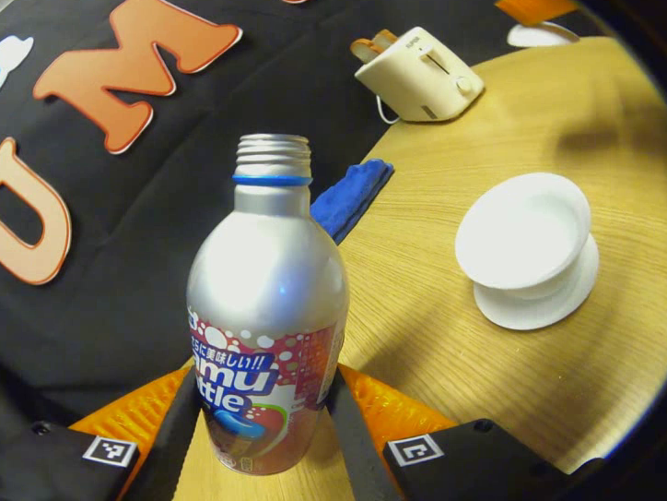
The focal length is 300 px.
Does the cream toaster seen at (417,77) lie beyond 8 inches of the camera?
yes

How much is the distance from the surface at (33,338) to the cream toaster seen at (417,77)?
91.7 centimeters

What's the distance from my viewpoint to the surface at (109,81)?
32.3 centimeters

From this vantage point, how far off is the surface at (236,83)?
43.7 centimeters

